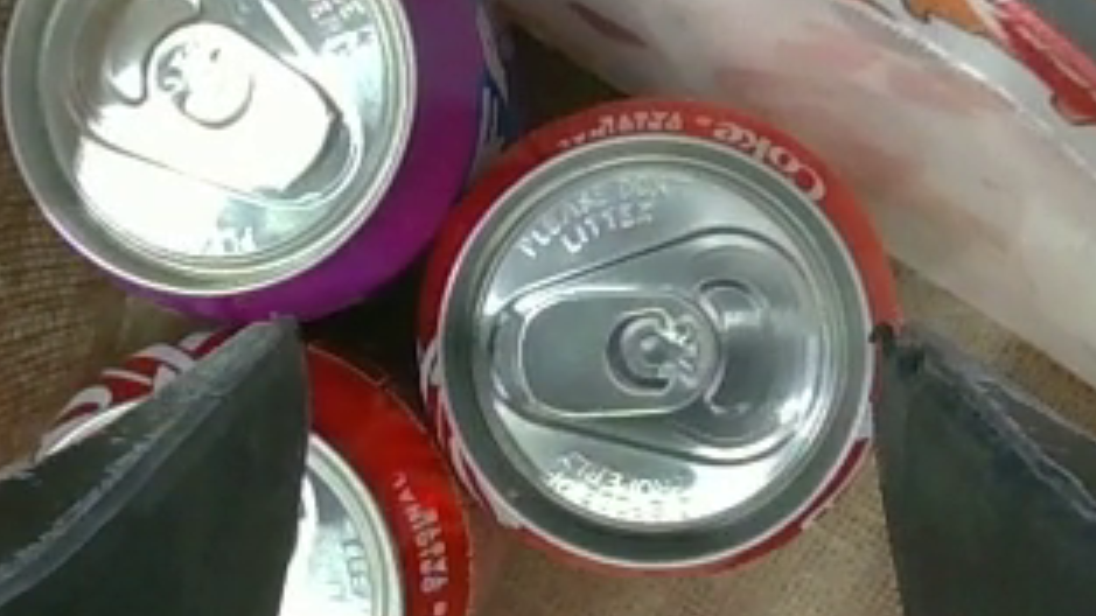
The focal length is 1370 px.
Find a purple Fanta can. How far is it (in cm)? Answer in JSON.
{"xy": [257, 89], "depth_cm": 17.0}
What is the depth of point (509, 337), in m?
0.170
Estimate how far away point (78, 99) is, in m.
0.172
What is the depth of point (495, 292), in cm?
17.0
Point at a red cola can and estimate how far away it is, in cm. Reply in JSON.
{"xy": [660, 292], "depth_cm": 16.9}
